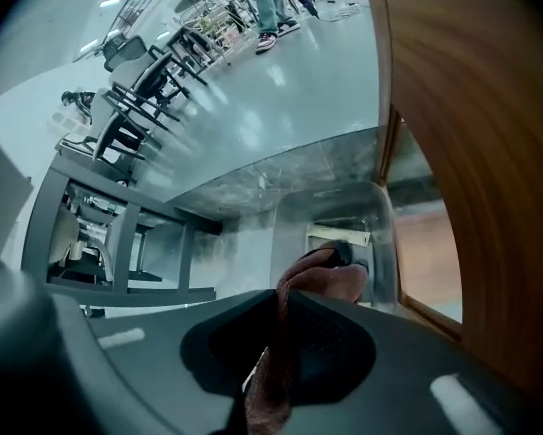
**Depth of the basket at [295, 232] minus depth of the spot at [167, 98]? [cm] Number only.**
-101.0

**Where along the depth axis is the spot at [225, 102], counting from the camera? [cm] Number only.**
63.2

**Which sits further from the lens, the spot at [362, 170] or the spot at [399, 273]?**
spot at [362, 170]

